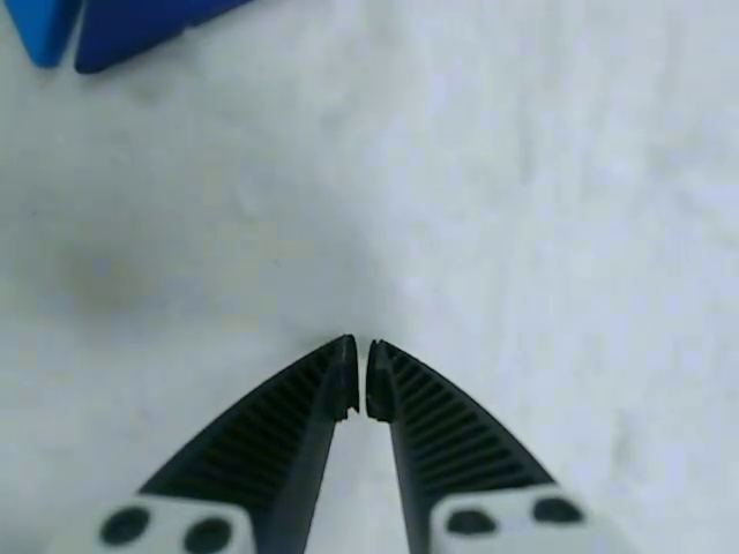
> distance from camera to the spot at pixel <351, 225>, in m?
0.116 m.
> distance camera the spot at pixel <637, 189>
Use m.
0.113 m.
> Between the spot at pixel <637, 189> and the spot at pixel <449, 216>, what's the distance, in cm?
4.0 cm.
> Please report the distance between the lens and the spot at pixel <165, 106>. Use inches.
4.2 in.
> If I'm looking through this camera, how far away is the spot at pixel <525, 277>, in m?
0.121 m.
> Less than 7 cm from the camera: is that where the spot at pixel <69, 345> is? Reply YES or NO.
NO.
